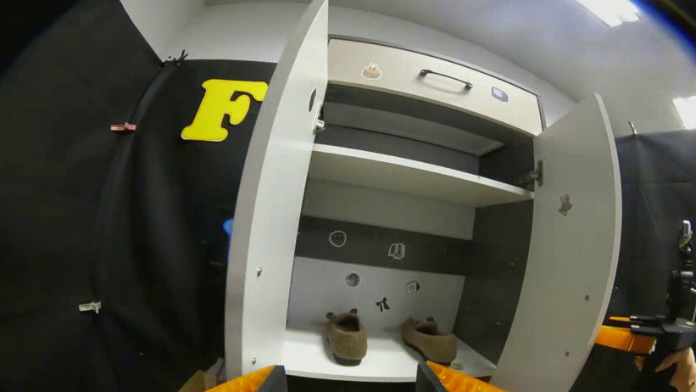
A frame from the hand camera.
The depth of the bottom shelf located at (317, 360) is 434 mm.
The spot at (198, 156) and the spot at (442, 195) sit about 784 mm from each other.
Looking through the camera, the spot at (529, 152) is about 522 mm away.
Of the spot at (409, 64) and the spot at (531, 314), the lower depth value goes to the spot at (531, 314).
